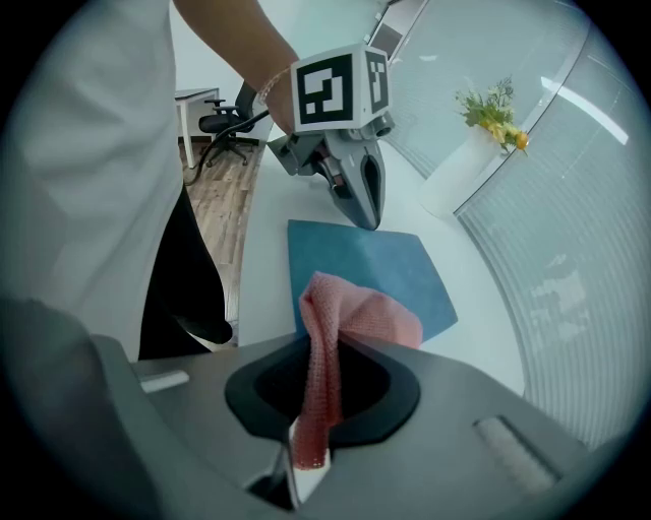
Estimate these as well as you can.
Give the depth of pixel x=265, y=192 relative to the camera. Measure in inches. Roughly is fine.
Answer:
7 inches.
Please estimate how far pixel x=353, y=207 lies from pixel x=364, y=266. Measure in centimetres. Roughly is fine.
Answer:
7 centimetres.
